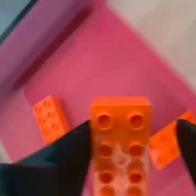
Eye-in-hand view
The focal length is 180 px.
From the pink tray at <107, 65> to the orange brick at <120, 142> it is 16.0 cm.
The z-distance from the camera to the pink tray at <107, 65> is 23.9 cm.
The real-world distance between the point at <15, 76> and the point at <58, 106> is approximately 8.3 cm.
